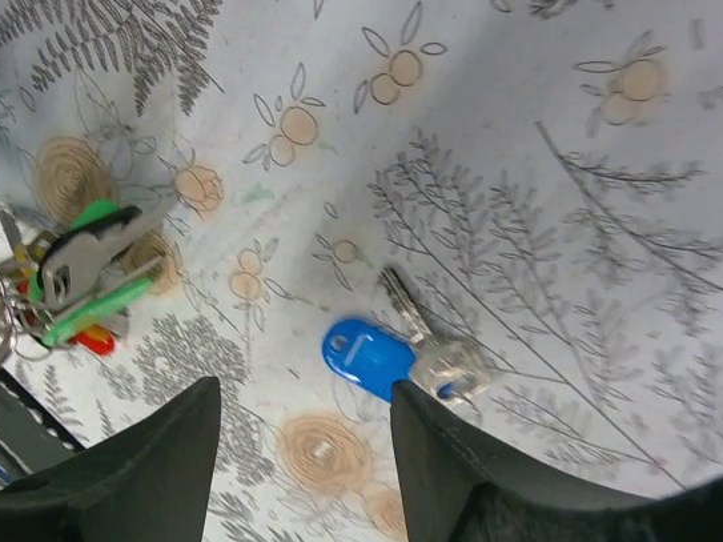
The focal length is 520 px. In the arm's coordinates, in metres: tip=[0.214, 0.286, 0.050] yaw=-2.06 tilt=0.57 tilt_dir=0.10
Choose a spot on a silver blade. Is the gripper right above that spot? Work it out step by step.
Silver blade: at (404, 305)
Where the gripper would land: (346, 333)
Error right in the image ≈ 0.020 m
Error up in the image ≈ 0.012 m
Image right, in the arm's axes = (cos(yaw), sin(yaw)) = (cos(-2.06), sin(-2.06)) = (-0.470, -0.883)
Image up, in the arm's axes = (-sin(yaw), cos(yaw)) = (0.883, -0.470)
Move = error right × image right + error up × image up = 0.020 × (-0.470, -0.883) + 0.012 × (0.883, -0.470) = (0.001, -0.023) m
Target = tip + move = (0.214, 0.286) + (0.001, -0.023) = (0.215, 0.263) m
Distance to move = √(0.001² + (-0.023)²) = 0.023 m
Lined up (within 0.02 m)? 0.023 ≥ 0.02, so no
